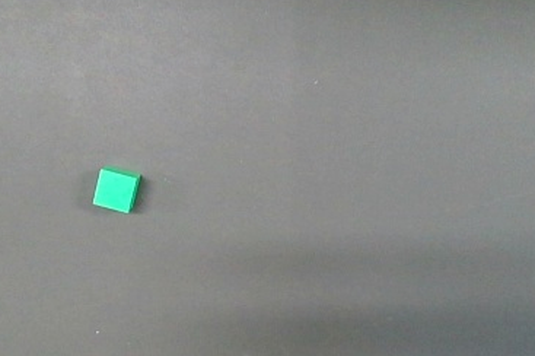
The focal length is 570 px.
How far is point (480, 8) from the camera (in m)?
0.54
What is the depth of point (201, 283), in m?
0.59
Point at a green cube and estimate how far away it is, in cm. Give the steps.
Position in the image: (115, 190)
Edges: (95, 184), (137, 195)
Apparent size = sqrt((137 - 95)^2 + (195 - 184)^2) = 43 px
Real size: about 4.4 cm
Distance from the camera = focal length * real size / apparent size = 570 * 4.4 / 43 = 58.3 cm
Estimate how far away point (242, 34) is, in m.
0.55
